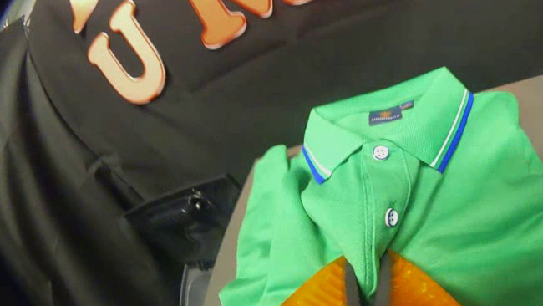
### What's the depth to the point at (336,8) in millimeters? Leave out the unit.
506

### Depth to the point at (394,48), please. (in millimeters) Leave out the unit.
531

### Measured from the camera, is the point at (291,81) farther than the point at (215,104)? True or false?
False

